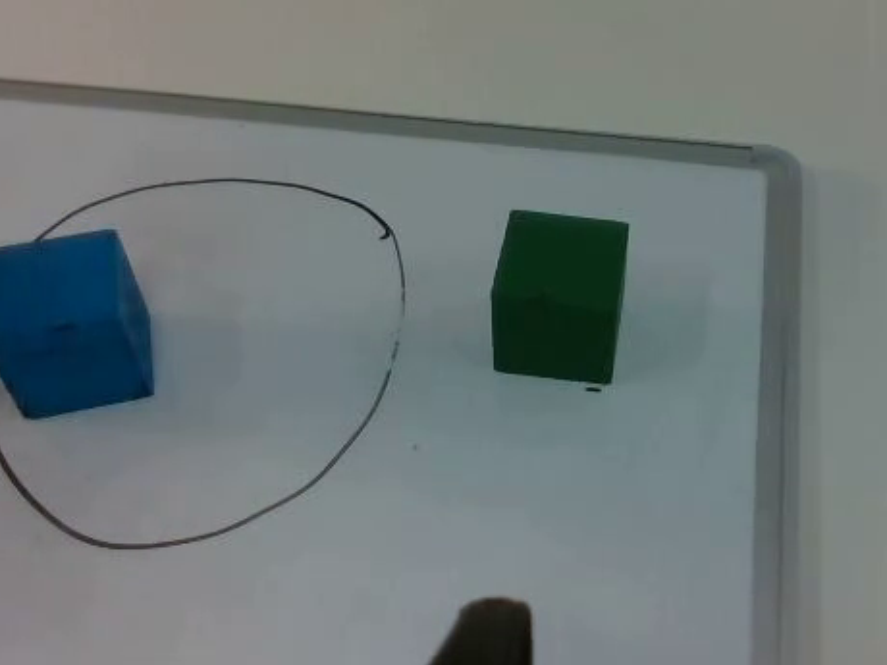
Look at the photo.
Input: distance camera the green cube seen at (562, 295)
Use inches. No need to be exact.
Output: 18 inches
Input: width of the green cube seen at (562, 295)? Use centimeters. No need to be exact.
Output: 5 centimeters
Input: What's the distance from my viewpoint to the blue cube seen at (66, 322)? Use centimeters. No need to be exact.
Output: 43 centimeters
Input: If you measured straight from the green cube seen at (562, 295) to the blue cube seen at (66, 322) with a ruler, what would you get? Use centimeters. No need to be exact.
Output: 18 centimeters
